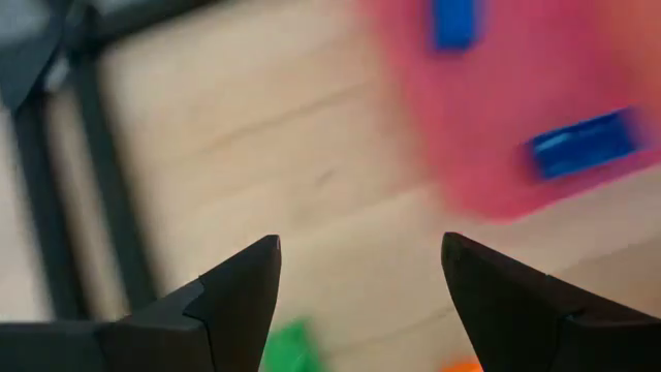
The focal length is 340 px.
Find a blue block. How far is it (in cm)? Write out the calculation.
Location: (581, 146)
Opposite edges: (535, 160), (630, 131)
Size in pixels = √((630 − 535)² + (160 − 131)²) = 99 px
Physical size ≈ 6.8 cm
Depth = focal length × physical size ÷ size in pixels = 340 × 6.8 ÷ 99 = 23.4 cm
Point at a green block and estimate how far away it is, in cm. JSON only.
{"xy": [290, 350], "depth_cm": 21.5}
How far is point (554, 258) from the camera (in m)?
0.245
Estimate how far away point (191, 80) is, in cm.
27.5
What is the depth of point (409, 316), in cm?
24.4
